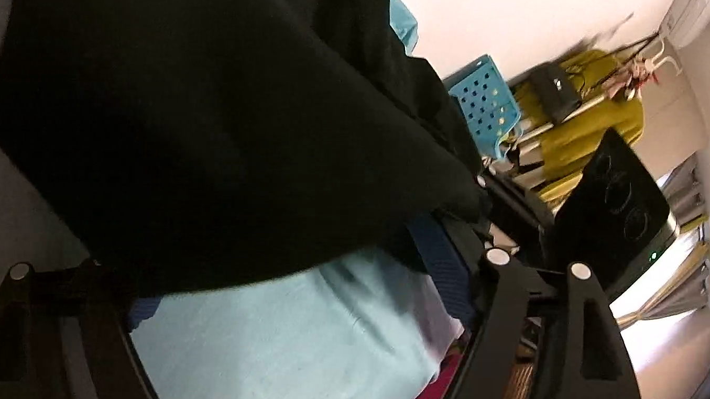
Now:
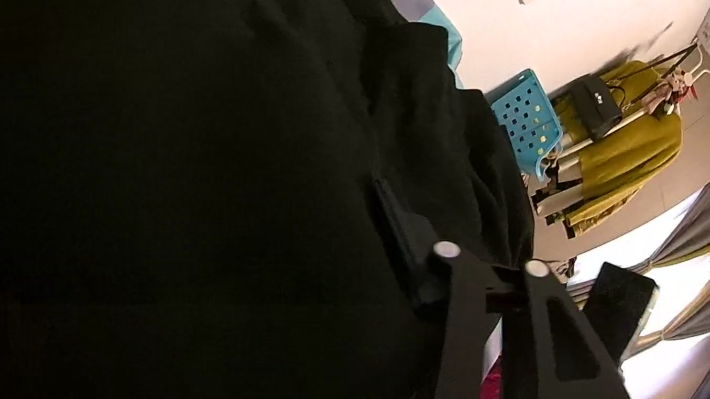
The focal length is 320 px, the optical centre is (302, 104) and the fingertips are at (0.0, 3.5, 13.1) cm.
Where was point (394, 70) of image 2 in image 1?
[344, 27]
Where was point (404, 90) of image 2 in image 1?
[353, 42]
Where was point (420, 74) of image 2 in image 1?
[366, 28]
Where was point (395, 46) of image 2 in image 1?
[347, 6]
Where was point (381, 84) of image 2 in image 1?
[333, 39]
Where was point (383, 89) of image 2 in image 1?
[334, 42]
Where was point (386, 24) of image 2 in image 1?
out of view
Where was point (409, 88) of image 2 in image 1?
[357, 40]
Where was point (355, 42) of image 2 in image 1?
[310, 3]
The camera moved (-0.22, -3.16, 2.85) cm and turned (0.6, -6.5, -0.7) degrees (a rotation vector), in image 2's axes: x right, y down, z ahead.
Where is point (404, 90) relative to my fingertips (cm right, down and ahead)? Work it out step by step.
Same point in image 1: (353, 42)
Lens distortion: small
Without the rotation = (353, 42) rotated by (-0.6, 6.5, 0.7) degrees = (392, 45)
Disparity in y = 45 − 90 = -45 px
Pixels from centre = 45 − 104 = -59 px
Depth = (focal length × move down − pixels from centre × move ahead) ÷ disparity = (320 × (-3.16) − (-59) × 2.85) ÷ (-45) = (-1011.2 − (-168.15)) ÷ (-45) = -843.05 ÷ (-45) = 18.7 cm
Right of the camera ≈ 6.2 cm
Down from the camera ≈ -0.9 cm
Offset = (right, down, depth) − fingertips = (6.2, -0.9, 18.7) − (0.0, 3.5, 13.1) = (6.2, -4.4, 5.6) cm
Would the fingertips close on that exact spot? no
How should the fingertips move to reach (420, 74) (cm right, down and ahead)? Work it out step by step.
Same point in image 1: (366, 28)
Lens distortion: small
Without the rotation = (366, 28) rotated by (-0.6, 6.5, 0.7) degrees = (406, 30)
Disparity in y = 30 − 74 = -44 px
Pixels from centre = 30 − 104 = -74 px
Depth = (focal length × move down − pixels from centre × move ahead) ÷ disparity = (320 × (-3.16) − (-74) × 2.85) ÷ (-44) = (-1011.2 − (-210.9)) ÷ (-44) = -800.3 ÷ (-44) = 18.2 cm
Right of the camera ≈ 7.1 cm
Down from the camera ≈ -1.9 cm
Offset = (right, down, depth) − fingertips = (7.1, -1.9, 18.2) − (0.0, 3.5, 13.1) = (7.1, -5.4, 5.1) cm
Would the fingertips close on that exact spot? no
